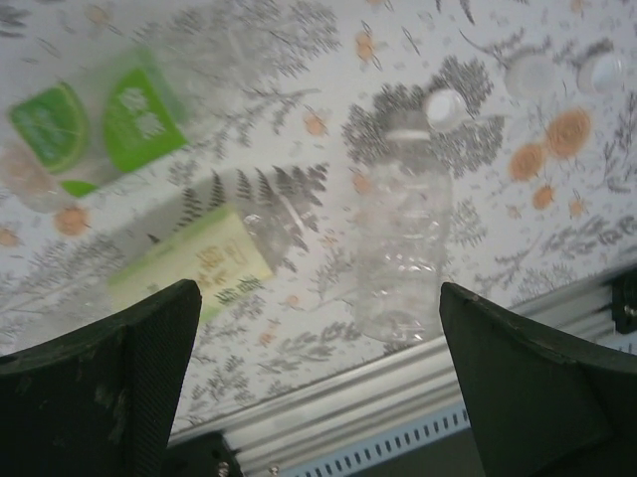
<question>Is the white cap at (530, 79) or the bottle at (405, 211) located farther from the gripper's fingertips?</question>
<answer>white cap</answer>
<question>What's the horizontal direction, as seen in this image, that the green label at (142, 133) should be moved to line up with the gripper?</question>
<answer>right</answer>
<question>Would a robot that picked up the bottle and carried it to the green label need to move it farther from the camera or closer to the camera?</question>
<answer>closer</answer>
